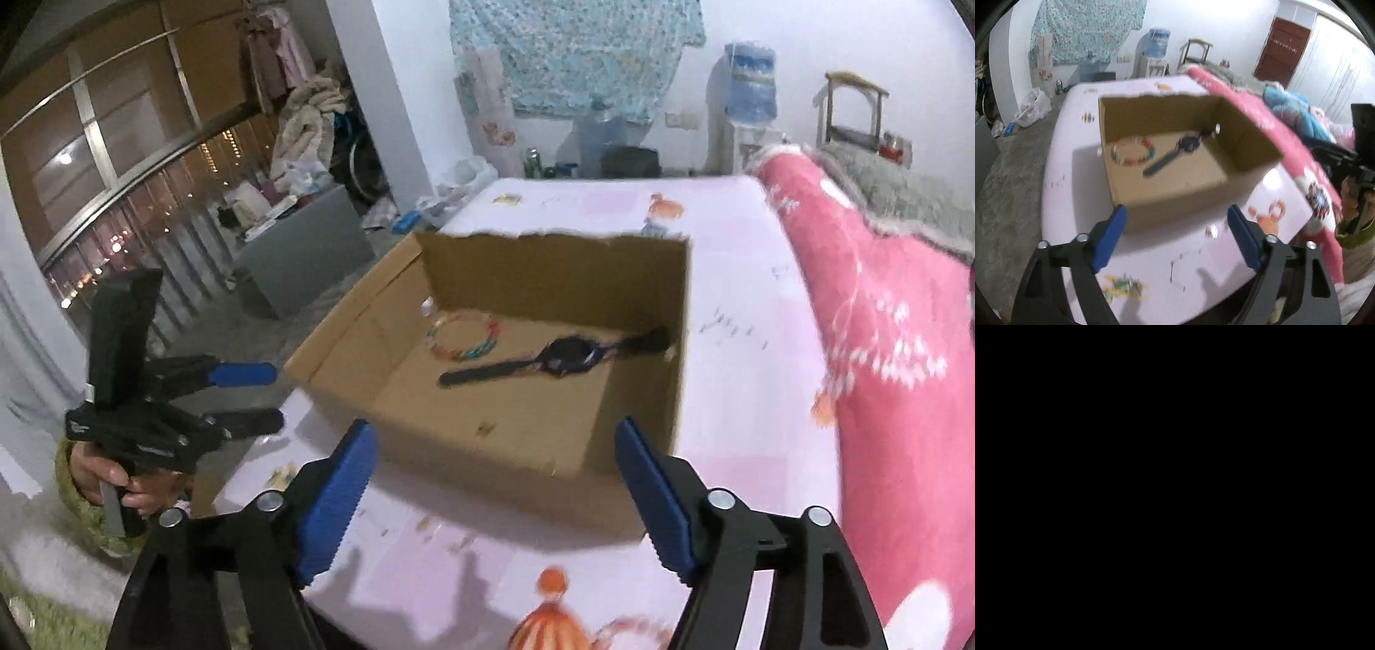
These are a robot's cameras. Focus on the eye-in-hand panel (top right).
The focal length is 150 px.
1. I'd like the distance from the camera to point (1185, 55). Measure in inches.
It's roughly 66.1 in from the lens.
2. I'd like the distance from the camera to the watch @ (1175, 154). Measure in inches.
It's roughly 12.9 in from the lens.
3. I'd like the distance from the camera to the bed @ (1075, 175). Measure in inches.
It's roughly 9.7 in from the lens.
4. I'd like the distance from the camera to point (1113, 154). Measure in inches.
It's roughly 11.5 in from the lens.
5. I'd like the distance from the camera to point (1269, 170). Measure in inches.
It's roughly 9.3 in from the lens.
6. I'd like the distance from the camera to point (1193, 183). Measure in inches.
It's roughly 11.6 in from the lens.
